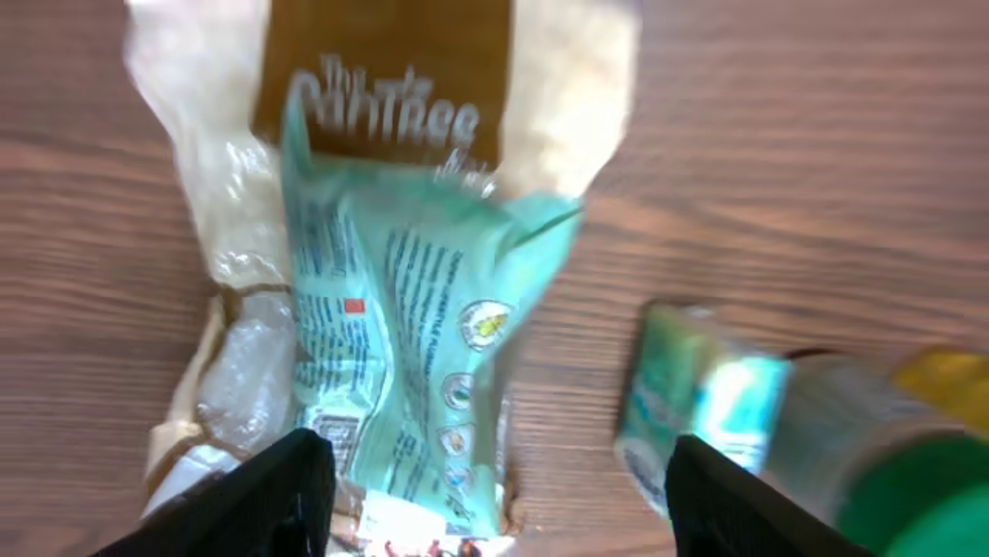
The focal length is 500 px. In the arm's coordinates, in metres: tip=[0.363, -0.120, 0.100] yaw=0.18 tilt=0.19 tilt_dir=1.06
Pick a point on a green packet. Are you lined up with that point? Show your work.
Green packet: at (410, 310)
Spot straight below the gripper: (479, 385)
Gap right in the image: about -0.016 m
Gap up in the image: about 0.019 m
Image right, in the arm's axes = (cos(yaw), sin(yaw)) = (cos(0.18), sin(0.18)) = (0.984, 0.179)
Image up, in the arm's axes = (-sin(yaw), cos(yaw)) = (-0.179, 0.984)
Move = gap right * image right + gap up * image up = -0.016 * (0.984, 0.179) + 0.019 * (-0.179, 0.984) = (-0.019, 0.016) m
Target = tip + move = (0.363, -0.120) + (-0.019, 0.016) = (0.344, -0.104) m
Distance to move = sqrt((-0.019)^2 + 0.016^2) = 0.025 m
Lined up (within 0.02 m)? 0.025 >= 0.02, so no
